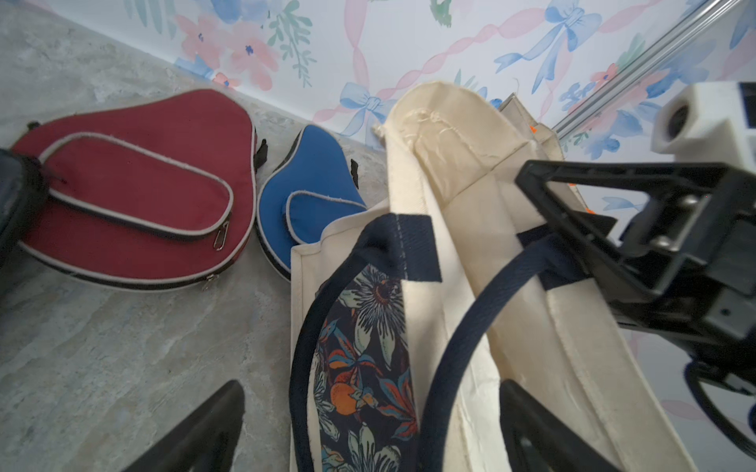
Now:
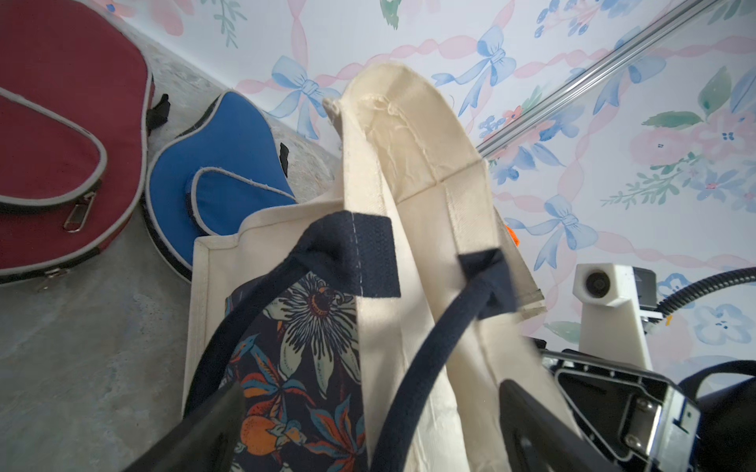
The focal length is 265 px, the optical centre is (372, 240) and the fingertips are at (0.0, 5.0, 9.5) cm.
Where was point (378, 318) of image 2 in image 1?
[422, 298]
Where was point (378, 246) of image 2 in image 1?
[420, 239]
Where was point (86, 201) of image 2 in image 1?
[224, 228]
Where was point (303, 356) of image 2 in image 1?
[372, 336]
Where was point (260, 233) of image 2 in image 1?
[336, 238]
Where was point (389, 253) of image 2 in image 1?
[430, 245]
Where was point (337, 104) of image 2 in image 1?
[382, 129]
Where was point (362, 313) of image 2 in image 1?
[407, 293]
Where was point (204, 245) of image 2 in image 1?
[297, 252]
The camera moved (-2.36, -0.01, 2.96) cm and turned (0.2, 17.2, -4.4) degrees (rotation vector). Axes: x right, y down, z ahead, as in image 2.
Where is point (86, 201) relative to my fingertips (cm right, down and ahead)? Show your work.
Same point in image 1: (224, 228)
Lens distortion: small
Without the rotation = (224, 228) rotated by (-0.2, -17.2, 4.4) degrees = (96, 208)
Shift in x = 96 - 86 = 10 px
Pixels from centre = 96 - 372 = -276 px
Depth = (focal length × move right - pixels from centre × move ahead) / shift = (265 × (-2.36) - (-276) × 2.96) / 10 = (-625.4 - (-816.96)) / 10 = 191.56 / 10 = 19.2 cm
Right of the camera = (x - centre x) × depth / focal length = (86 - 372) × 19.2 / 265 = -20.7 cm
Down from the camera = (y - centre y) × depth / focal length = (201 - 240) × 19.2 / 265 = -2.8 cm
From the fingertips = (right, down, depth) - fingertips = (-20.7, -2.8, 19.2) - (0.0, 5.0, 9.5) = (-20.7, -7.8, 9.7) cm
If I closed now, would that point be between the fingertips? no
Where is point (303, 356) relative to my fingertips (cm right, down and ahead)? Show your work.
Same point in image 1: (372, 336)
Lens distortion: small
Without the rotation = (372, 336) rotated by (-0.2, -17.2, 4.4) degrees = (282, 339)
Shift in x = 282 - 303 = -21 px
Pixels from centre = 282 - 372 = -90 px
Depth = (focal length × move right - pixels from centre × move ahead) / shift = (265 × (-2.36) - (-90) × 2.96) / (-21) = (-625.4 - (-266.4)) / (-21) = -359 / (-21) = 17.1 cm
Right of the camera ≈ -4.4 cm
Down from the camera ≈ 7.0 cm
From the fingertips = (right, down, depth) - fingertips = (-4.4, 7.0, 17.1) - (0.0, 5.0, 9.5) = (-4.4, 2.0, 7.6) cm
If I closed now, would that point be between the fingertips? no
